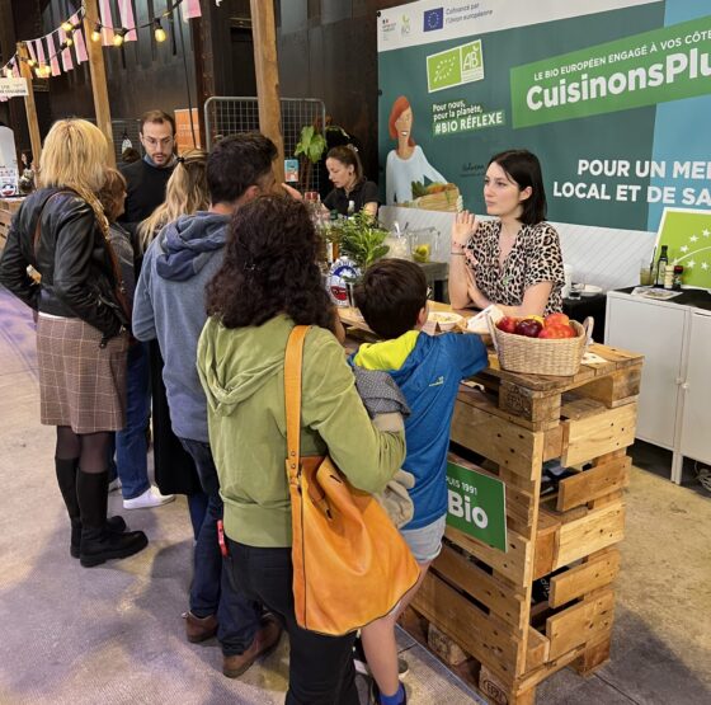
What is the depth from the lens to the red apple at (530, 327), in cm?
194.9
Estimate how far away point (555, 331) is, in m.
1.922
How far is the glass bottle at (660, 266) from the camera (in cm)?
406.2
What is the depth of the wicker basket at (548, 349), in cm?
191.0
